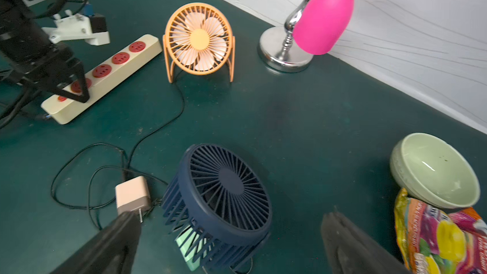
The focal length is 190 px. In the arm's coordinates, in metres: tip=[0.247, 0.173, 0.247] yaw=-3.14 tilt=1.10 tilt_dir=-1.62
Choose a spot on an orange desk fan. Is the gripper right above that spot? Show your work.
Orange desk fan: at (199, 39)
Where the gripper would land: (214, 247)
Error right in the image ≈ -0.048 m
Error up in the image ≈ 0.333 m
Image right, in the arm's axes = (cos(yaw), sin(yaw)) = (cos(-3.14), sin(-3.14)) = (-1.000, -0.002)
Image up, in the arm's axes = (-sin(yaw), cos(yaw)) = (0.002, -1.000)
Move = error right * image right + error up * image up = -0.048 * (-1.000, -0.002) + 0.333 * (0.002, -1.000) = (0.049, -0.333) m
Goal = tip + move = (0.247, 0.173) + (0.049, -0.333) = (0.296, -0.160) m
Length of the move = sqrt(0.049^2 + (-0.333)^2) = 0.337 m
Lined up (within 0.02 m)? 0.337 >= 0.02, so no
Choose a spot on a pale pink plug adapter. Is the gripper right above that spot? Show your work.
Pale pink plug adapter: at (132, 191)
Where the gripper would land: (214, 247)
Error right in the image ≈ -0.126 m
Error up in the image ≈ 0.069 m
Image right, in the arm's axes = (cos(yaw), sin(yaw)) = (cos(-3.14), sin(-3.14)) = (-1.000, -0.002)
Image up, in the arm's axes = (-sin(yaw), cos(yaw)) = (0.002, -1.000)
Move = error right * image right + error up * image up = -0.126 * (-1.000, -0.002) + 0.069 * (0.002, -1.000) = (0.126, -0.069) m
Goal = tip + move = (0.247, 0.173) + (0.126, -0.069) = (0.373, 0.104) m
Length of the move = sqrt(0.126^2 + (-0.069)^2) = 0.144 m
Lined up (within 0.02 m)? 0.144 >= 0.02, so no
